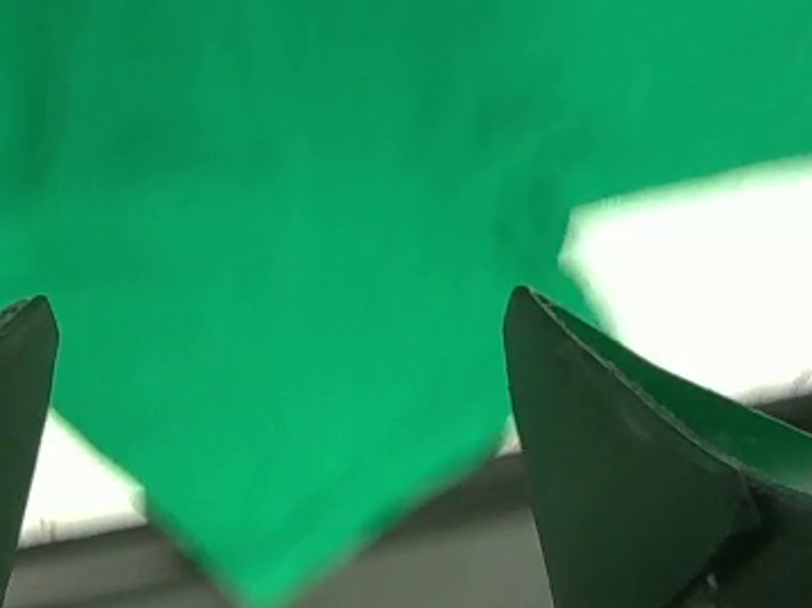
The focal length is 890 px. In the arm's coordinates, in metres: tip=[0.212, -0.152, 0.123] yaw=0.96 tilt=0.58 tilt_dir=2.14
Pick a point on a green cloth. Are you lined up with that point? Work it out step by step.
Green cloth: at (230, 69)
Spot straight below the gripper: (184, 143)
Gap right in the image: about 0.014 m
Gap up in the image: about 0.021 m
Image right, in the arm's axes = (cos(yaw), sin(yaw)) = (cos(0.96), sin(0.96)) = (0.574, 0.819)
Image up, in the arm's axes = (-sin(yaw), cos(yaw)) = (-0.819, 0.574)
Move = gap right * image right + gap up * image up = 0.014 * (0.574, 0.819) + 0.021 * (-0.819, 0.574) = (-0.009, 0.024) m
Goal = tip + move = (0.212, -0.152) + (-0.009, 0.024) = (0.203, -0.128) m
Length of the move = sqrt((-0.009)^2 + 0.024^2) = 0.026 m
Lined up (within 0.02 m)? 0.026 >= 0.02, so no
